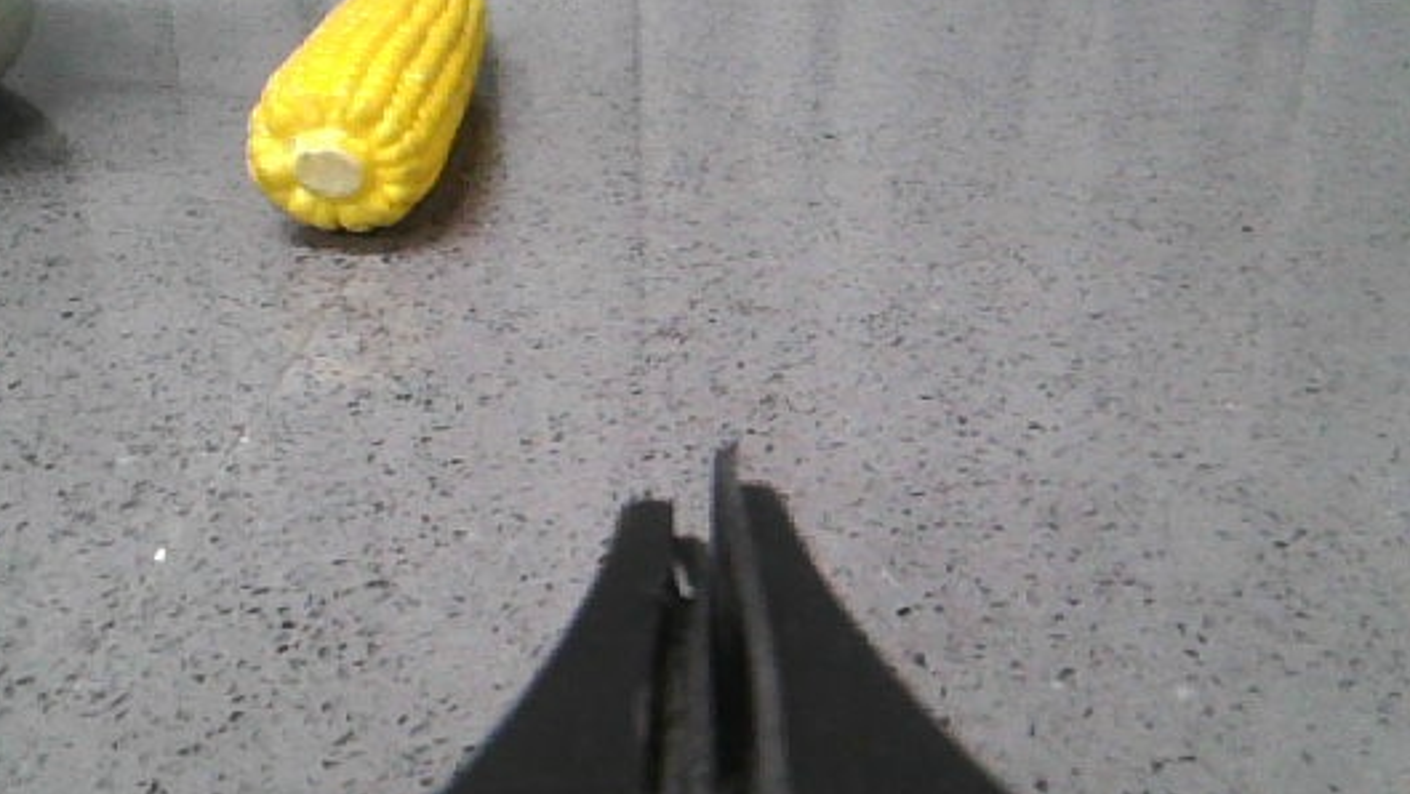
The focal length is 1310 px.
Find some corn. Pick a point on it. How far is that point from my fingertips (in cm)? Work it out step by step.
Where the fingertips would meet: at (713, 595), depth ≈ 11.7 cm
Corn: at (358, 113), depth ≈ 33.4 cm
Ahead = object depth - fingertip depth = 33.4 - 11.7 = 21.7 cm
Right of the fingertips ≈ -8.5 cm
Down from the fingertips ≈ -6.3 cm
Straight-line distance = √(ahead² + right² + down²) = √(21.7² + (-8.5)² + (-6.3)²) = 24.1 cm
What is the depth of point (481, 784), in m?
0.072
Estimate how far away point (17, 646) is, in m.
0.222
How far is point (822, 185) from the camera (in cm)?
39.0
